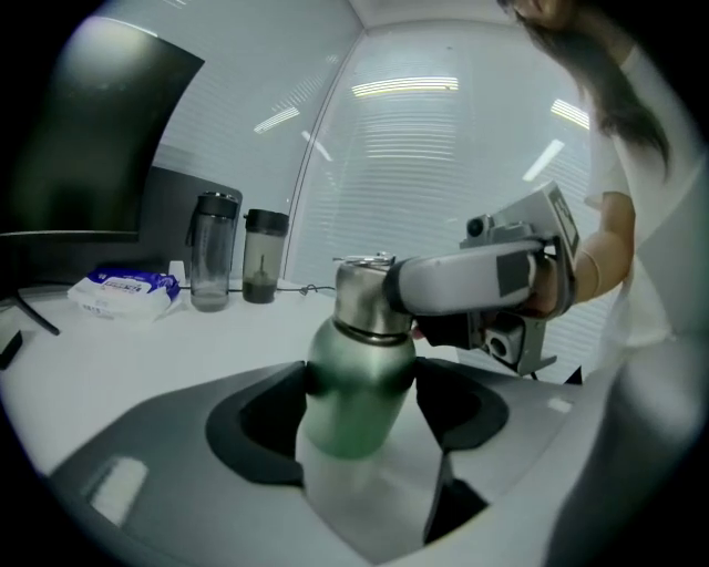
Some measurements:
the surface at (330, 138) range from camera	20.9 in
deeper of the surface at (355, 147) and the surface at (276, 333)	the surface at (355, 147)
nearer to lens (the surface at (263, 197) / the surface at (299, 189))	the surface at (263, 197)
distance camera to the surface at (357, 420)	3.5 in
measured distance the surface at (412, 409) to the surface at (330, 138)	31.6 in
the surface at (412, 409) distance to camera	5.7 in
spatial distance the surface at (263, 197) to the surface at (276, 333)	18.6 in
